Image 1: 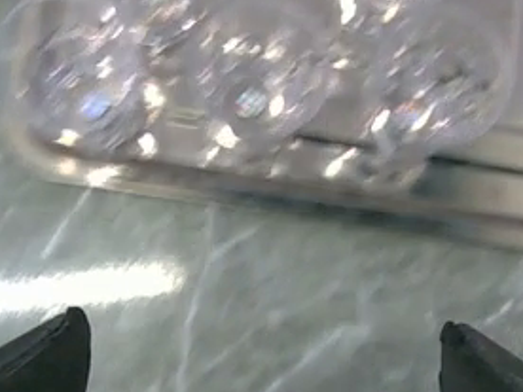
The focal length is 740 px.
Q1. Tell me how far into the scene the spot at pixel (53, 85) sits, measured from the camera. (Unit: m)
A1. Approx. 0.387 meters.

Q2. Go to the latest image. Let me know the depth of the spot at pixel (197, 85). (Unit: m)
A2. Approx. 0.395 meters.

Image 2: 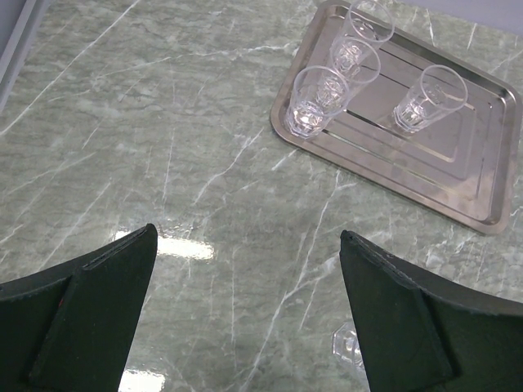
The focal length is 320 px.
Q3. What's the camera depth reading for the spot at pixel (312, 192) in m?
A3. Approx. 0.393 meters.

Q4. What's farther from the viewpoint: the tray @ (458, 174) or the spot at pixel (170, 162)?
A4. The tray @ (458, 174).

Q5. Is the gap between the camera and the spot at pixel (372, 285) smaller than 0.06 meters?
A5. No.

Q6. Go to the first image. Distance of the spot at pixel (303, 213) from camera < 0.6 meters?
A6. Yes.

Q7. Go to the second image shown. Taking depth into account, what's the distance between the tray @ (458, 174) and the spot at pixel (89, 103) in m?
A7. Approx. 0.486 meters.

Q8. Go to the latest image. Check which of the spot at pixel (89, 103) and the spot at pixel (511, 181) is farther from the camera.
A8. The spot at pixel (511, 181).

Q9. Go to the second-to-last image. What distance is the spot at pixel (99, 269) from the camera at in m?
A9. Approx. 0.376 meters.

